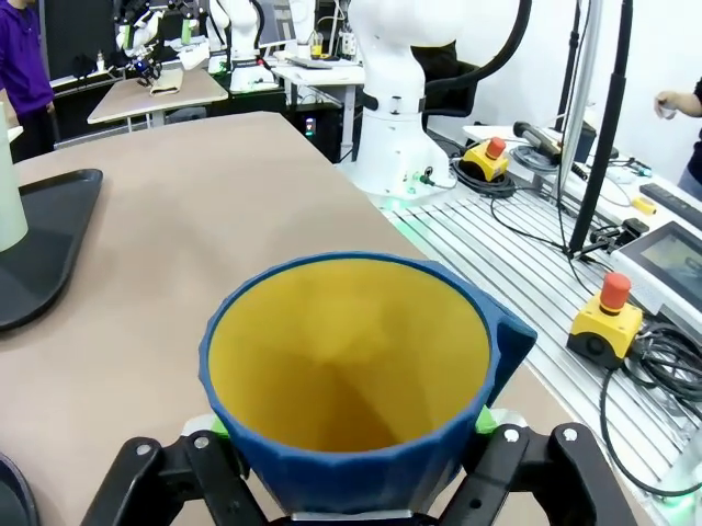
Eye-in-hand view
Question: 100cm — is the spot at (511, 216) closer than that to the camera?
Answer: yes

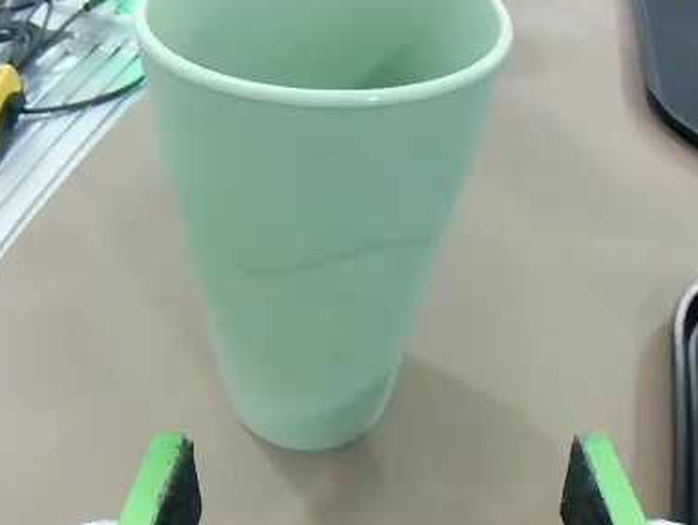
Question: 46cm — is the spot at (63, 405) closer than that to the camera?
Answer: yes

